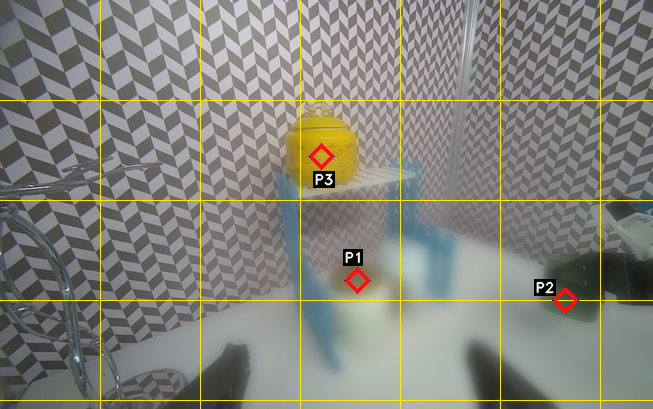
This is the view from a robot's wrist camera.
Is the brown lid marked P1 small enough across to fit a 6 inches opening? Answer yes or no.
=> Yes
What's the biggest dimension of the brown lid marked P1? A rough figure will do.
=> 4 inches or so.
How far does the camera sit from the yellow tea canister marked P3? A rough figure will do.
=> 15 inches, roughly.
